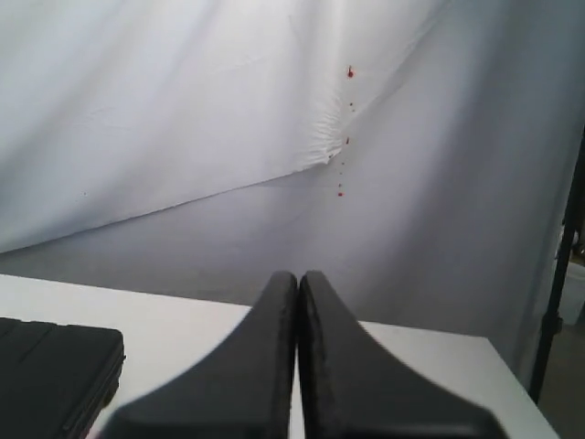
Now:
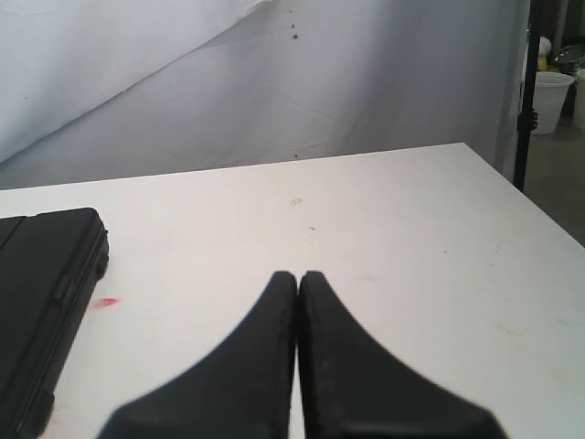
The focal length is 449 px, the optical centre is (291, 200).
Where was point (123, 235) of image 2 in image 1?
[137, 361]
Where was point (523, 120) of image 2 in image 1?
[547, 322]
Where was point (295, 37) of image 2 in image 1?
[340, 194]
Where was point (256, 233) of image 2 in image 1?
hidden
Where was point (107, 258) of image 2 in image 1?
[117, 385]
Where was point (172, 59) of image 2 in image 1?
[225, 189]
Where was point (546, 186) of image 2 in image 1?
[562, 384]
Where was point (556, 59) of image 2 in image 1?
[582, 252]
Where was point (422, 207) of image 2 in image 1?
hidden
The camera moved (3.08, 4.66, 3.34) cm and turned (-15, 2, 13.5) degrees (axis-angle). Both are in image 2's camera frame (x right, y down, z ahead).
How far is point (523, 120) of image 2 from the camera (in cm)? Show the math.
In image 1: (547, 322)
Lens distortion: small
Without the rotation = (547, 322) rotated by (15, -2, -13.5) degrees = (529, 143)
Disparity in y = 143 - 120 = 23 px
Pixels from centre = 143 - 200 = -57 px
Depth = (focal length * move down - pixels from centre * move ahead) / disparity = (449 * 4.66 - (-57) * 3.34) / 23 = (2092.34 - (-190.38)) / 23 = 2282.72 / 23 = 99.2 cm
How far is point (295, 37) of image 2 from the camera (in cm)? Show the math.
In image 1: (340, 194)
Lens distortion: small
Without the rotation = (340, 194) rotated by (15, -2, -13.5) degrees = (309, 64)
Disparity in y = 64 - 37 = 27 px
Pixels from centre = 64 - 200 = -136 px
Depth = (focal length * move down - pixels from centre * move ahead) / disparity = (449 * 4.66 - (-136) * 3.34) / 27 = (2092.34 - (-454.24)) / 27 = 2546.58 / 27 = 94.3 cm
